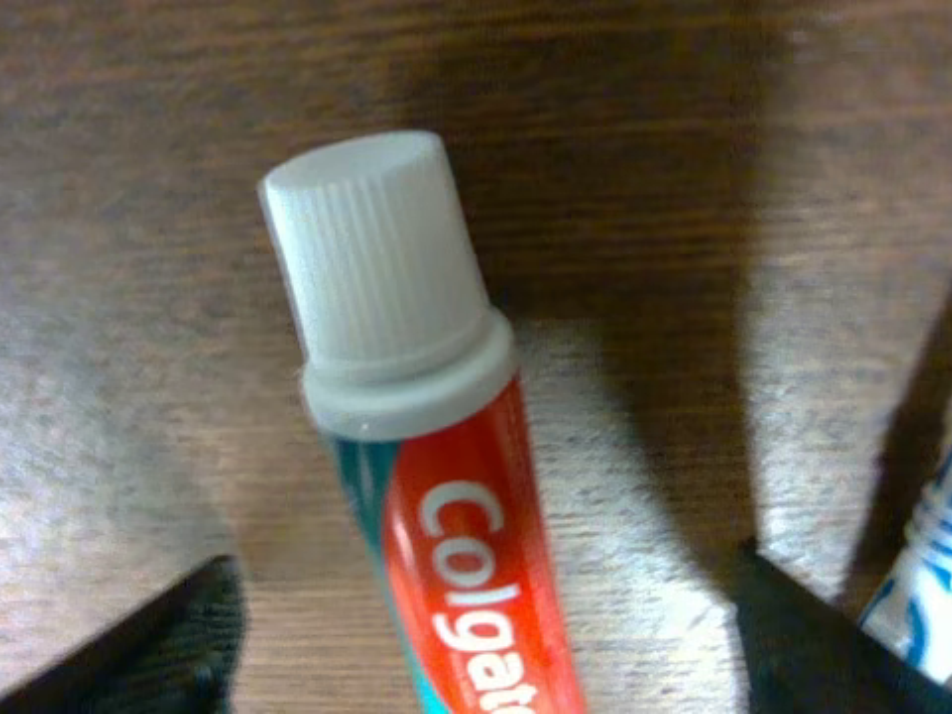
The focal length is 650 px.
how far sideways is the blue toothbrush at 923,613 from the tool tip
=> right 0.061 meters
